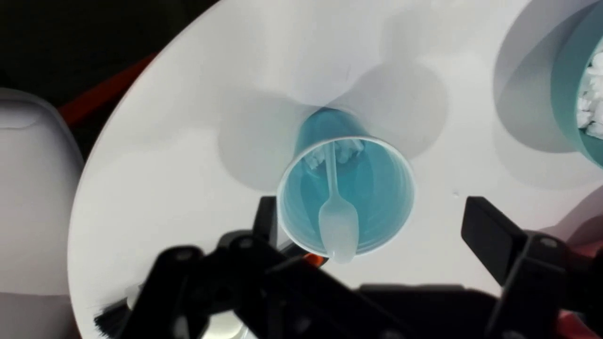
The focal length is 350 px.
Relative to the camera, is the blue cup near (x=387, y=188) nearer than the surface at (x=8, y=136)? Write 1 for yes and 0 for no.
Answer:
1
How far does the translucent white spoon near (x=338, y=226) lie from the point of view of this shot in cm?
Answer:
27.4 cm
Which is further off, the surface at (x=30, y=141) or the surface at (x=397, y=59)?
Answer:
The surface at (x=30, y=141)
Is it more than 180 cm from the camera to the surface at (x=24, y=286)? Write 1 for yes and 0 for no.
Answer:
0
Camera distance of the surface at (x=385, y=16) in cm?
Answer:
29.9 cm
